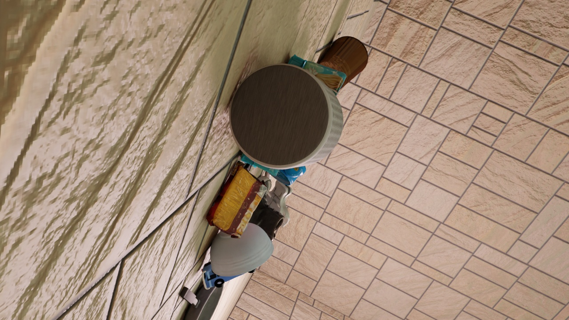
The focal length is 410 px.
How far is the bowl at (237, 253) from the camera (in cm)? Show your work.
Edges: (210, 250), (273, 250)
Actual size ≈ 14.4 cm
Size in the image = 273 − 210 = 63 px
Depth = focal length × actual size / size in the image = 410 × 14.4 / 63 = 93.7 cm
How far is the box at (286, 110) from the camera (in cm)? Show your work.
Edges: (230, 117), (343, 117)
Actual size ≈ 21.6 cm
Size in the image = 343 − 230 = 113 px
Depth = focal length × actual size / size in the image = 410 × 21.6 / 113 = 78.4 cm
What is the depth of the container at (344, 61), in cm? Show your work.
Edges: (358, 39), (330, 68)
Actual size ≈ 12.5 cm
Size in the image = √((358 − 330)² + (68 − 39)²) = 40 px
Depth = focal length × actual size / size in the image = 410 × 12.5 / 40 = 128.1 cm
